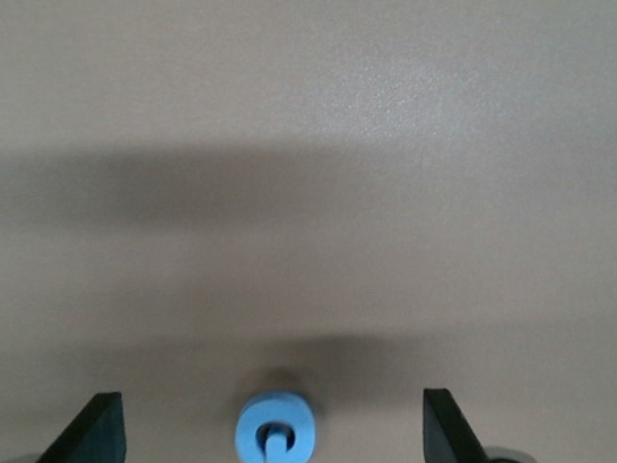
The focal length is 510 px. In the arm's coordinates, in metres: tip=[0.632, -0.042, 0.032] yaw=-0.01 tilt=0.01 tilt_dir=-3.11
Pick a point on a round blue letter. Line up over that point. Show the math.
Round blue letter: at (272, 433)
Going straight down, the gripper lands at: (278, 355)
Offset right in the image ≈ -0.003 m
Offset up in the image ≈ -0.031 m
Image right, in the arm's axes = (cos(yaw), sin(yaw)) = (cos(-0.01), sin(-0.01)) = (1.000, -0.010)
Image up, in the arm's axes = (-sin(yaw), cos(yaw)) = (0.010, 1.000)
Move = offset right × image right + offset up × image up = -0.003 × (1.000, -0.010) + (-0.031) × (0.010, 1.000) = (-0.003, -0.031) m
New position = tip + move = (0.632, -0.042) + (-0.003, -0.031) = (0.629, -0.073) m
Distance to move = √((-0.003)² + (-0.031)²) = 0.031 m
Lined up before moving (within 0.02 m)? 0.031 ≥ 0.02, so no
